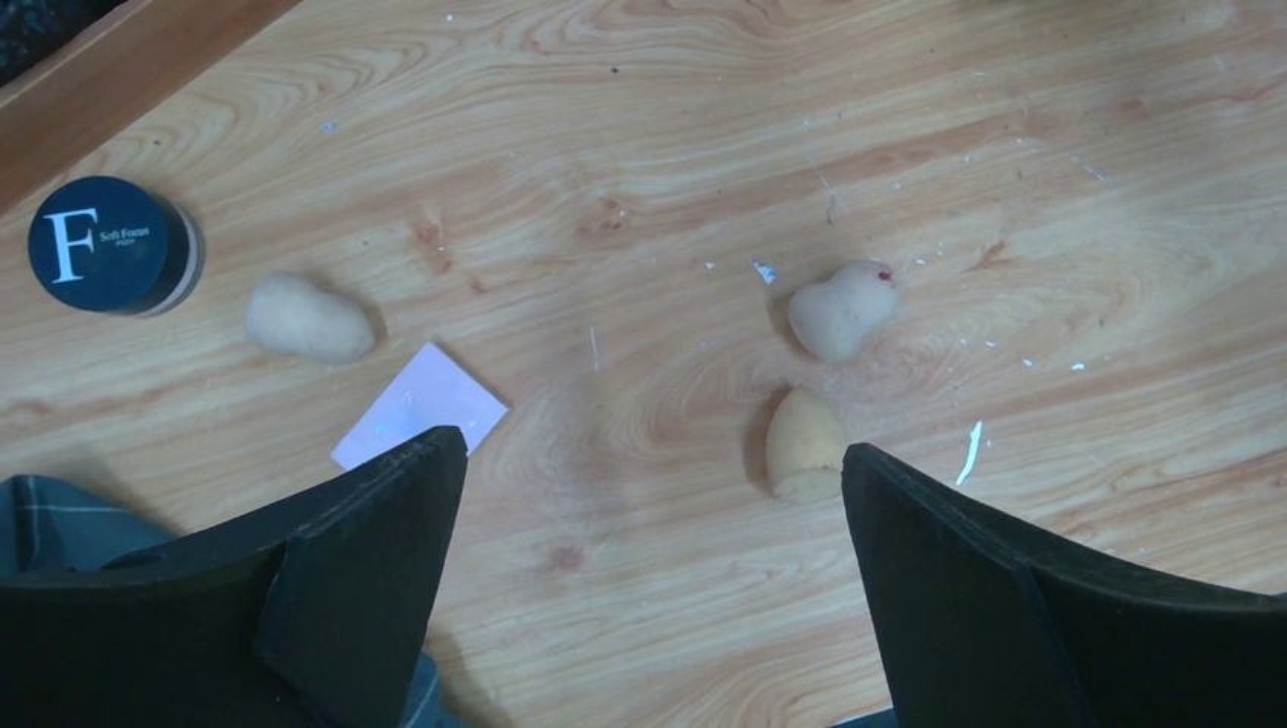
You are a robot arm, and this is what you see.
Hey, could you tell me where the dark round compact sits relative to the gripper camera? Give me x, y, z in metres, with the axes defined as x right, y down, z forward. -0.248, -0.061, 0.297
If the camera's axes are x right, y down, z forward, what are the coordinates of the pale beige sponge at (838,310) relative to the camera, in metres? 0.082, -0.027, 0.295
